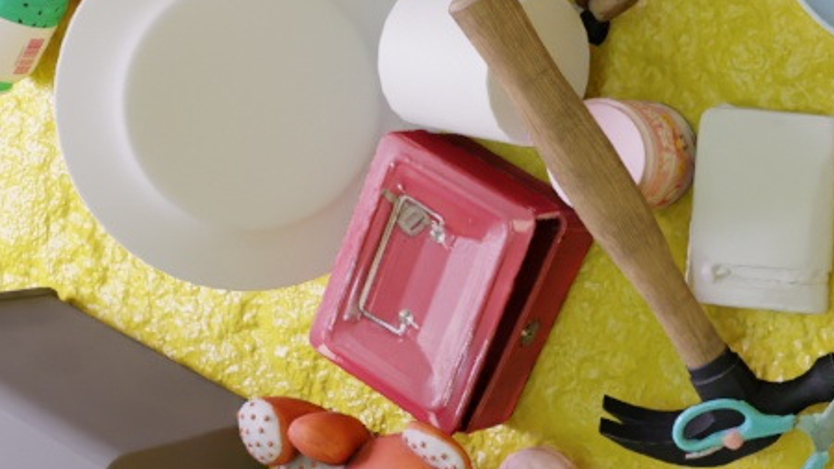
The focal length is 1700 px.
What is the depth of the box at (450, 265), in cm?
103.6
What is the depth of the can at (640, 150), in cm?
98.6
